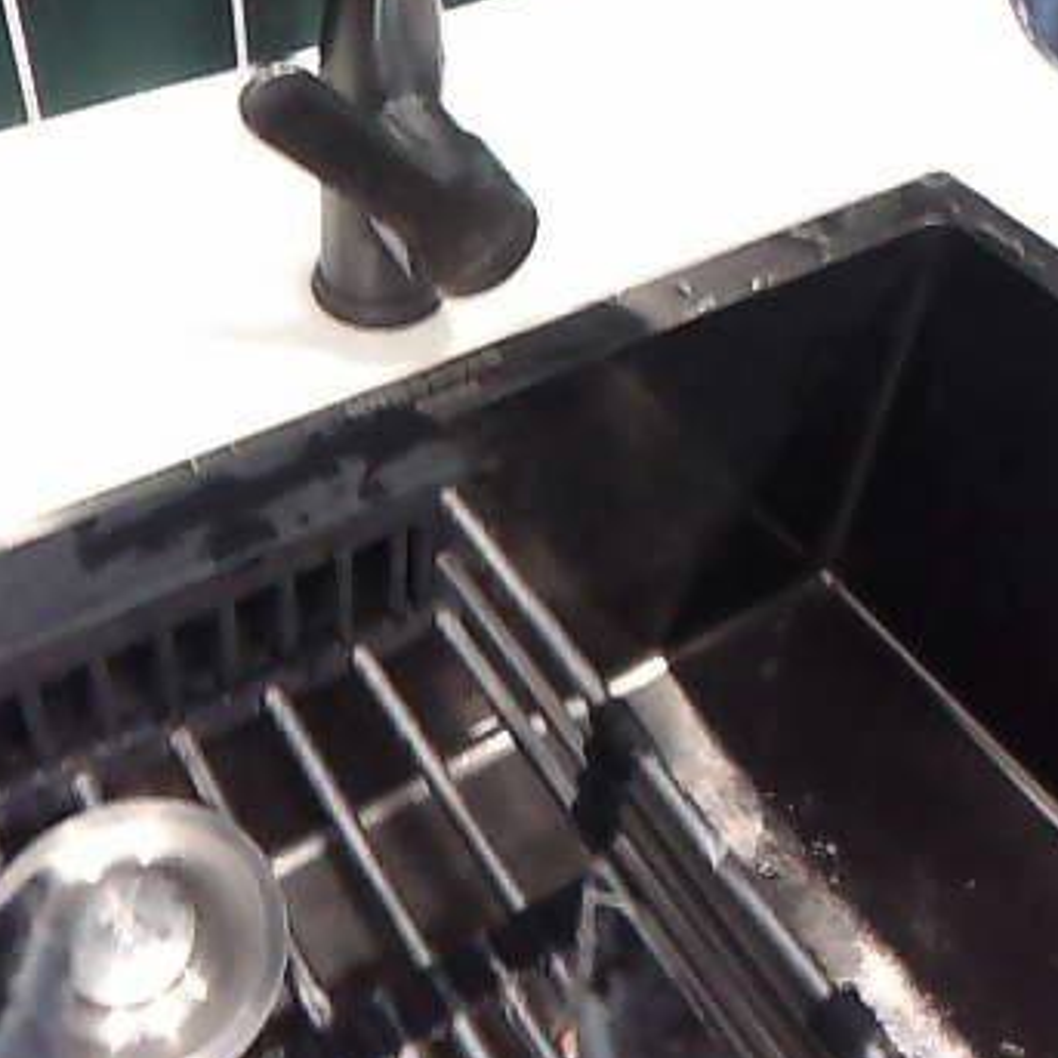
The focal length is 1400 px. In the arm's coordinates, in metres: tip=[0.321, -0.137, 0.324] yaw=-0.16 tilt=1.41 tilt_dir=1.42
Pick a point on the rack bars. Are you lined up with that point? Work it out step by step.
Rack bars: pixel (343, 815)
Going straight down, the gripper lands: below the picture
Gap right in the picture: about -0.035 m
Gap up in the picture: about 0.196 m
Picture right, in the arm's axes = (cos(yaw), sin(yaw)) = (cos(-0.16), sin(-0.16)) = (0.987, -0.159)
Picture up, in the arm's axes = (-sin(yaw), cos(yaw)) = (0.159, 0.987)
Move = gap right * picture right + gap up * picture up = -0.035 * (0.987, -0.159) + 0.196 * (0.159, 0.987) = (-0.003, 0.199) m
Target = tip + move = (0.321, -0.137) + (-0.003, 0.199) = (0.318, 0.062) m
Distance to move = sqrt((-0.003)^2 + 0.199^2) = 0.199 m
Lined up (within 0.02 m)? 0.199 >= 0.02, so no
